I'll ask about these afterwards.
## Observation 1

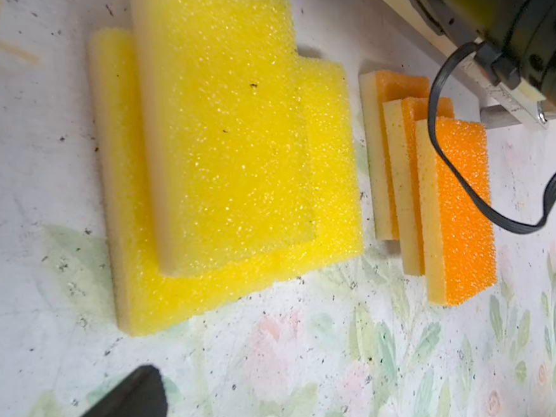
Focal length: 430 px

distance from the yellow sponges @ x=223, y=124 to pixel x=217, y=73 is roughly 2.0 cm
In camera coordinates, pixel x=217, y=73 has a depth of 18.1 cm.
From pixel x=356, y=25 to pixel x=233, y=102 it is 16.5 cm.
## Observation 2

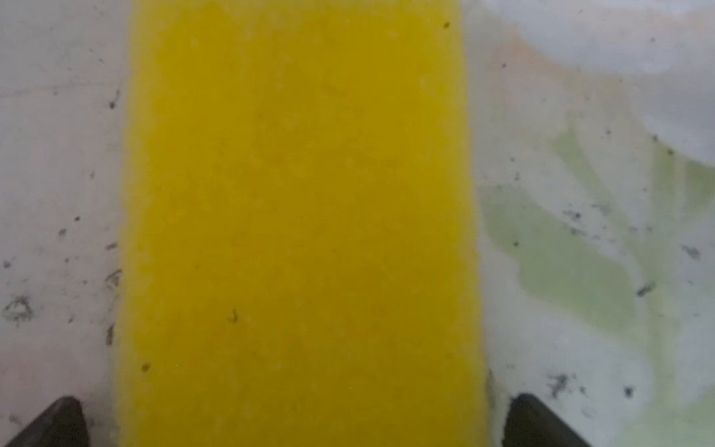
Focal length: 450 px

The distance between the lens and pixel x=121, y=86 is 9.8 cm.
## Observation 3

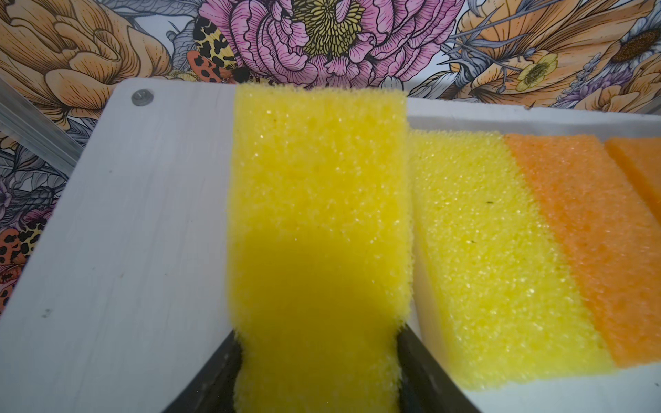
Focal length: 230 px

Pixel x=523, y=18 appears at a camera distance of 32.8 cm.
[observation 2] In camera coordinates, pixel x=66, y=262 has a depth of 9.6 cm.
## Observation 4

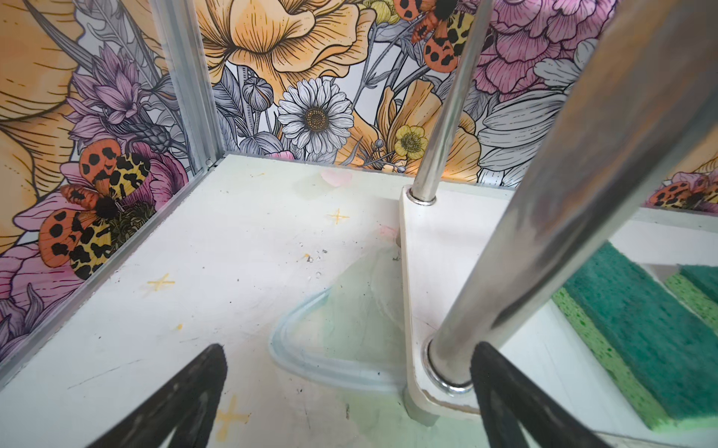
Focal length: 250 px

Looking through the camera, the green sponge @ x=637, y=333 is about 14.3 cm away.
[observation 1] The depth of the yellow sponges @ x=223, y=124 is 18.2 cm.
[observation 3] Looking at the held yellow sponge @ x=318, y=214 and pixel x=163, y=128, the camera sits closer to the held yellow sponge @ x=318, y=214.
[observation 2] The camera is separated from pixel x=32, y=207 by 9.4 cm.
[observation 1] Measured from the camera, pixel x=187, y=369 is 22.2 cm away.
